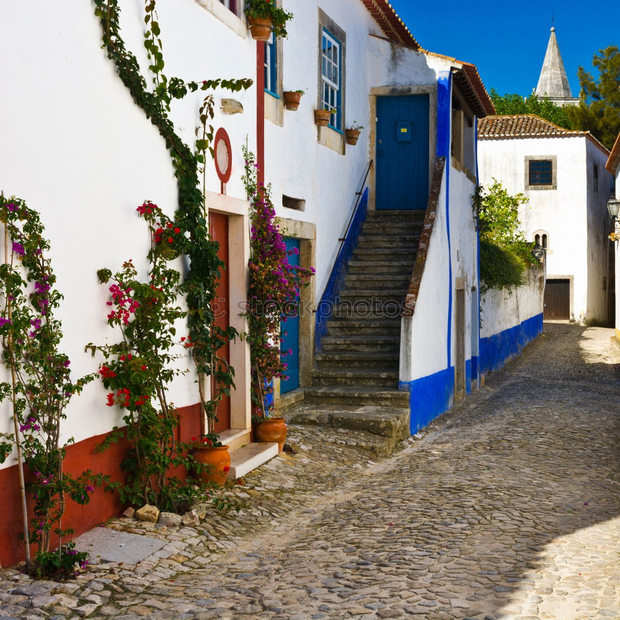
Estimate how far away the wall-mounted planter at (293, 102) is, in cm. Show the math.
Endpoints: (283, 93), (303, 93)
Physical span ~ 24.7 cm
Span in pixels = 303 - 283 = 20 px
Focal length ~ 800 px
Depth = focal length * physical span / span in pixels = 800 * 24.7 / 20 = 988.0 cm
